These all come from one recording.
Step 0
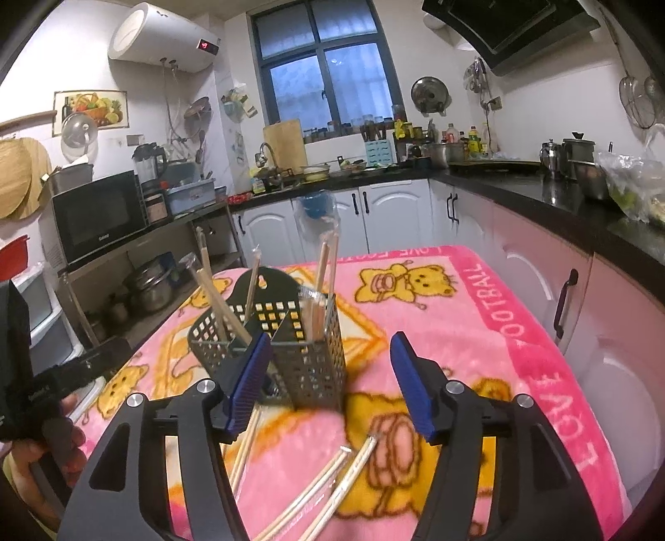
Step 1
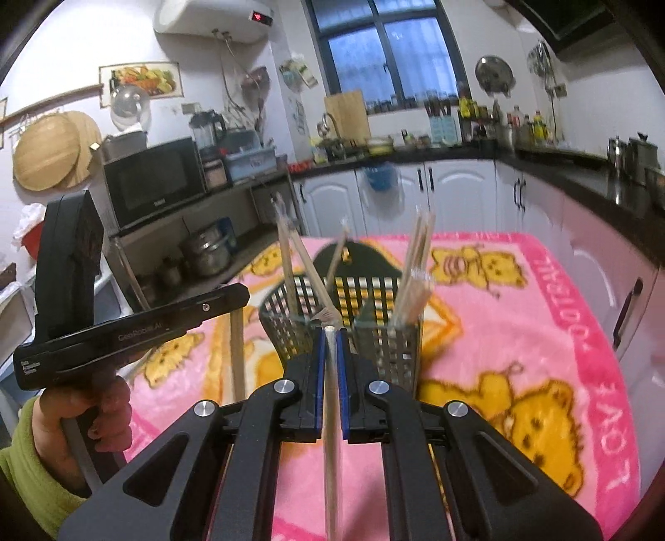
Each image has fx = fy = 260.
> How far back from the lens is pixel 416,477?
0.04 metres.
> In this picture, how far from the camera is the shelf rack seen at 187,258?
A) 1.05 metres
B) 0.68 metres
A
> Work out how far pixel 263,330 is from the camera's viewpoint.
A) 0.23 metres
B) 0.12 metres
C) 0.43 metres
C
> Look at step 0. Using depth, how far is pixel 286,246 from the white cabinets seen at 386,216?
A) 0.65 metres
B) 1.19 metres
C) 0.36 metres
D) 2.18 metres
A
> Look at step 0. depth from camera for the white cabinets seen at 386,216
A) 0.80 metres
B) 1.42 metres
B
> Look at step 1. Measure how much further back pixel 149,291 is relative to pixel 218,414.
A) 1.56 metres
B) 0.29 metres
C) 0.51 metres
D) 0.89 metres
D
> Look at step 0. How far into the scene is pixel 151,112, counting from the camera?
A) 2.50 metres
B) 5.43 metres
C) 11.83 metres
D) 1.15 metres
D
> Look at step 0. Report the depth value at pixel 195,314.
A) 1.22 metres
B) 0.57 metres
B
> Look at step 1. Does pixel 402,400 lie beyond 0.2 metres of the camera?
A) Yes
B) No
B
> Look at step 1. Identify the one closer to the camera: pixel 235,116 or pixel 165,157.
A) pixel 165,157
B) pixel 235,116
A
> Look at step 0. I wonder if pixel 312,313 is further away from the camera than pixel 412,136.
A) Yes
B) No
B
